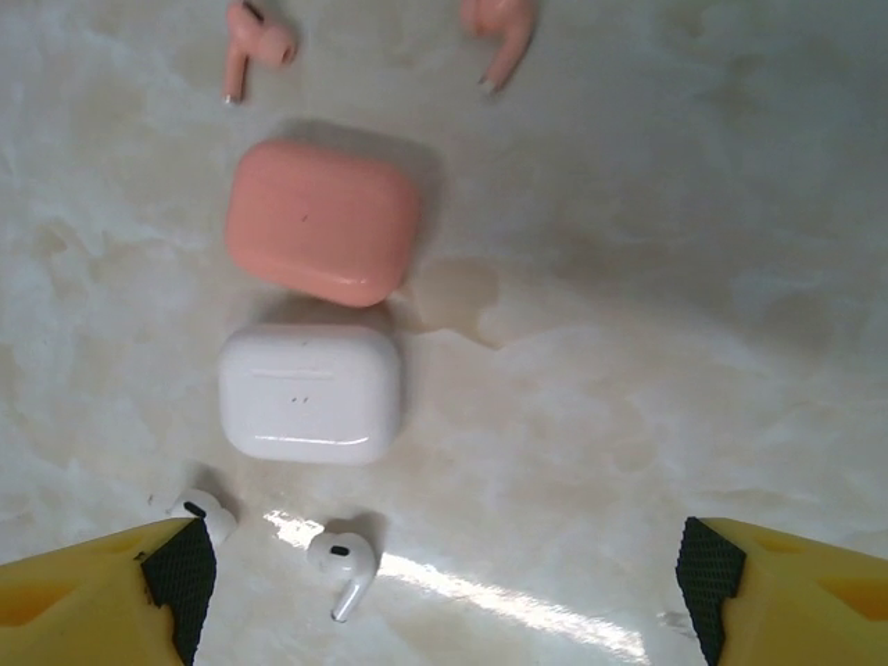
The pink earbud @ (257, 40) would fall on which page of a book spread, left or right, if the image is printed as-is?
Answer: left
If the wrist turned the camera toward the pink earbud @ (257, 40), would it be turning left or right?
Answer: left
